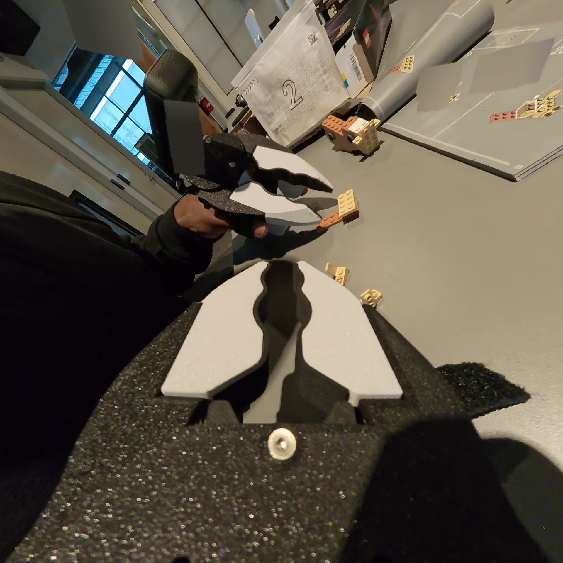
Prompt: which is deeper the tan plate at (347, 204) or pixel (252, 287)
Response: The tan plate at (347, 204)

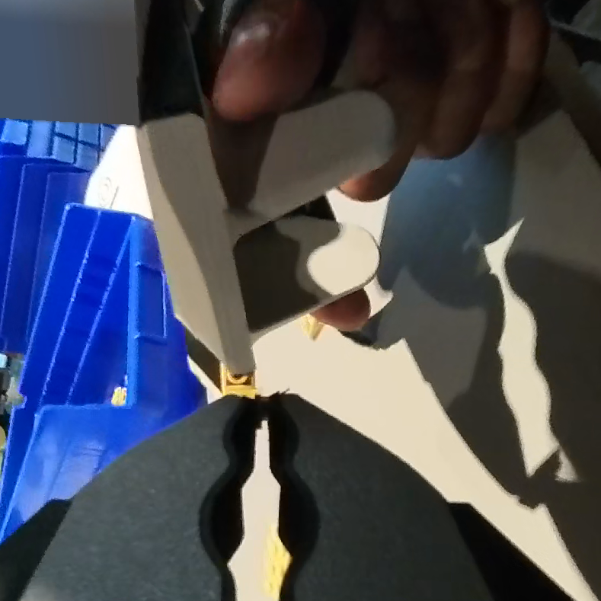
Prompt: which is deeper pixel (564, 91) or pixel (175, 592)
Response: Pixel (564, 91)

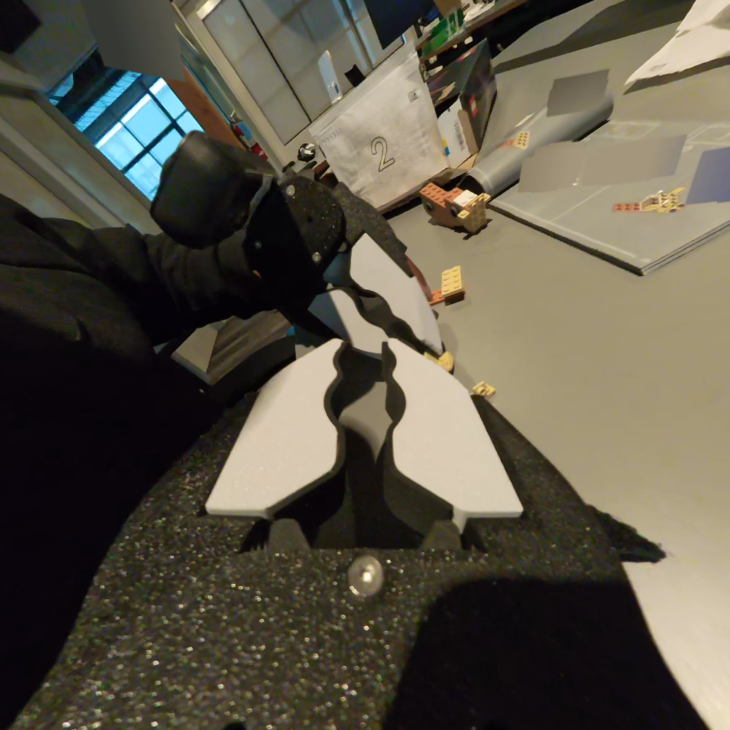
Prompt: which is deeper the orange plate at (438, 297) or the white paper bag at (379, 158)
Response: The white paper bag

